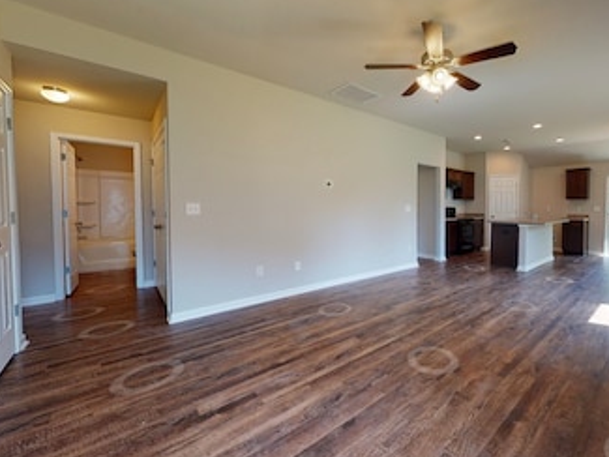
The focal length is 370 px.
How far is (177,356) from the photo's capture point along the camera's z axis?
10.1ft

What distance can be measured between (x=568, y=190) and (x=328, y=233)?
263 inches

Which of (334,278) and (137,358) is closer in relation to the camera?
(137,358)

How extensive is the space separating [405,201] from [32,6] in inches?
197

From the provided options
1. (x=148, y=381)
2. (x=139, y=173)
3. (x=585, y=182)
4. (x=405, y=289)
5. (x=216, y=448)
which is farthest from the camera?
(x=585, y=182)

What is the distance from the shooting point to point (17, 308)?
11.4ft

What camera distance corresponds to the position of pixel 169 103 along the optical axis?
3839 mm

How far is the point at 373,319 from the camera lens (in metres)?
3.67

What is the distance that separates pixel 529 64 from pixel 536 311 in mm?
2603

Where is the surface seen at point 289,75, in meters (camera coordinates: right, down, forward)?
(-0.08, -1.70, 4.17)

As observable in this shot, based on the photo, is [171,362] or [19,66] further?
[19,66]

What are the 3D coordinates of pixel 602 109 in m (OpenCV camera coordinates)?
(4.21, -1.67, 4.33)

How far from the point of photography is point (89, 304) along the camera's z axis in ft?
16.0

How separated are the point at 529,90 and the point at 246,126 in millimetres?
3371

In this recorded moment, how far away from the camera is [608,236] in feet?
23.8

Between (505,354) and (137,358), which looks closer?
(505,354)

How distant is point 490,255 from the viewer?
700cm

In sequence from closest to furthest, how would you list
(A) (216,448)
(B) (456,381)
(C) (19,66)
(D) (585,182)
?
(A) (216,448)
(B) (456,381)
(C) (19,66)
(D) (585,182)

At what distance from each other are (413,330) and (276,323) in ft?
4.43

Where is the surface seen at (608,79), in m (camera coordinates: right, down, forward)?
(3.33, -1.63, 3.34)

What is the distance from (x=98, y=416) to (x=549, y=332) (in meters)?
3.43

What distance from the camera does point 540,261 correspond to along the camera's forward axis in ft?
20.9

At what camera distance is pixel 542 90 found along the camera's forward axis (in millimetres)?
3878
